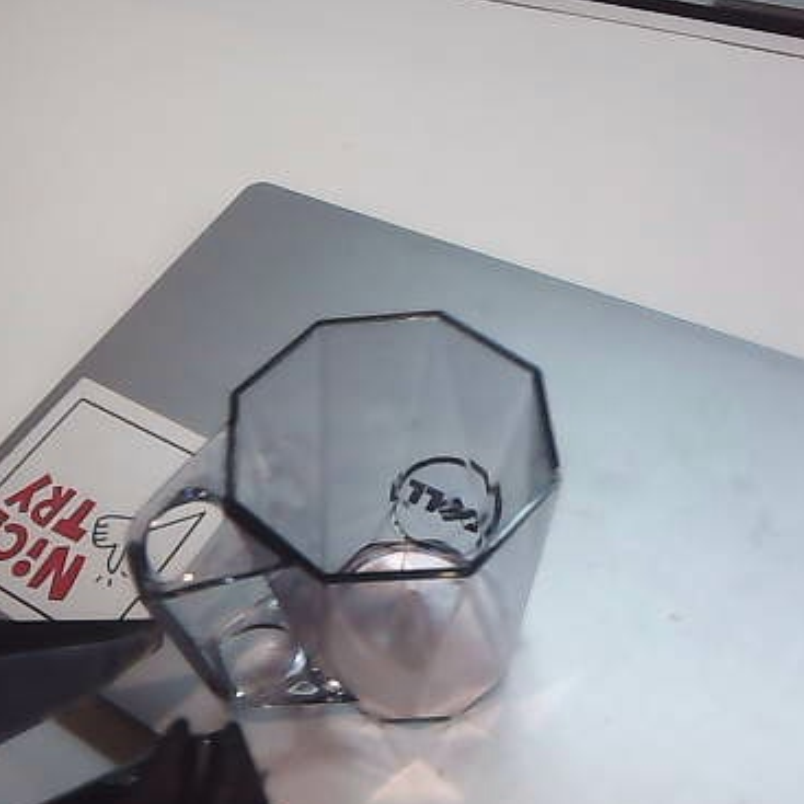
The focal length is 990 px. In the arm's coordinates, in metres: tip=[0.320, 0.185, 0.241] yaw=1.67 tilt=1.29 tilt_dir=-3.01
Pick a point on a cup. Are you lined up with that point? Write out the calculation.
Cup: pixel (380, 478)
Spot straight below the gripper: below the image
Error right in the image ≈ 0.013 m
Error up in the image ≈ 0.171 m
Image right, in the arm's axes = (cos(yaw), sin(yaw)) = (cos(1.67), sin(1.67)) = (-0.099, 0.995)
Image up, in the arm's axes = (-sin(yaw), cos(yaw)) = (-0.995, -0.099)
Move = error right * image right + error up * image up = 0.013 * (-0.099, 0.995) + 0.171 * (-0.995, -0.099) = (-0.171, -0.004) m
Goal = tip + move = (0.320, 0.185) + (-0.171, -0.004) = (0.149, 0.181) m
Distance to move = sqrt((-0.171)^2 + (-0.004)^2) = 0.171 m
Lined up (within 0.02 m)? 0.171 >= 0.02, so no
